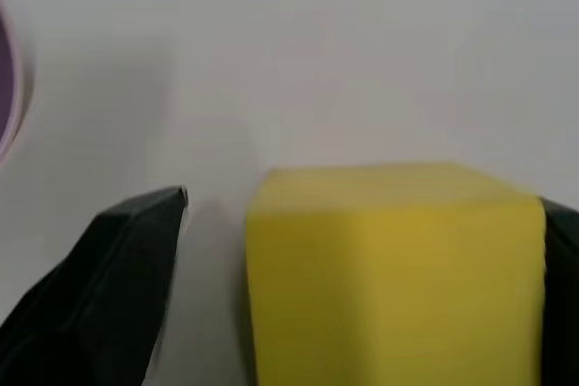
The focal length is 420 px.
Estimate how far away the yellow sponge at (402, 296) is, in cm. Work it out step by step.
Real size ≈ 4.9 cm
Opposite edges: (250, 296), (542, 296)
Size in the image = 542 - 250 = 292 px
Depth = focal length * real size / size in the image = 420 * 4.9 / 292 = 7.0 cm
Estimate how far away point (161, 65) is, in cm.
11.9
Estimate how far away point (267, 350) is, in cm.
6.5
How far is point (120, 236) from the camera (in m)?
0.068
